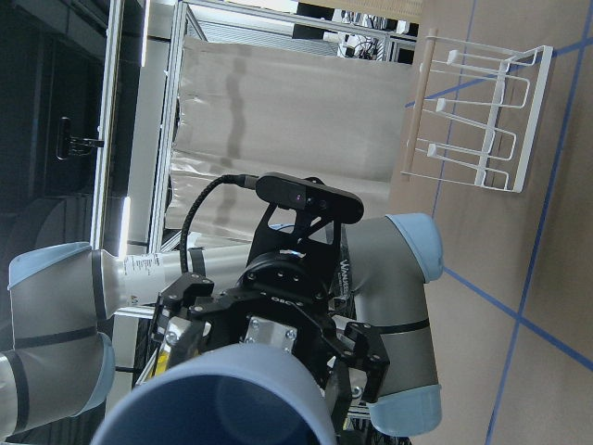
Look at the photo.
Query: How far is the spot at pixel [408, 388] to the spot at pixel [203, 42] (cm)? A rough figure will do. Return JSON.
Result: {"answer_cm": 180}
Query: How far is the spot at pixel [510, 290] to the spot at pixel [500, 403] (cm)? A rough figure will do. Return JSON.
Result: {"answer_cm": 18}
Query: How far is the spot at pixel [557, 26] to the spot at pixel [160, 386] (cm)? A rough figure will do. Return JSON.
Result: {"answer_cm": 76}
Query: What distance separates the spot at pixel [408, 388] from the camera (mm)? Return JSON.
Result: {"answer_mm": 400}
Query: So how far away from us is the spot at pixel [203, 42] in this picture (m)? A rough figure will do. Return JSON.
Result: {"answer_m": 1.85}
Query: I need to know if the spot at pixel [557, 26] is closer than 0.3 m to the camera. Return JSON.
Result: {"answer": false}
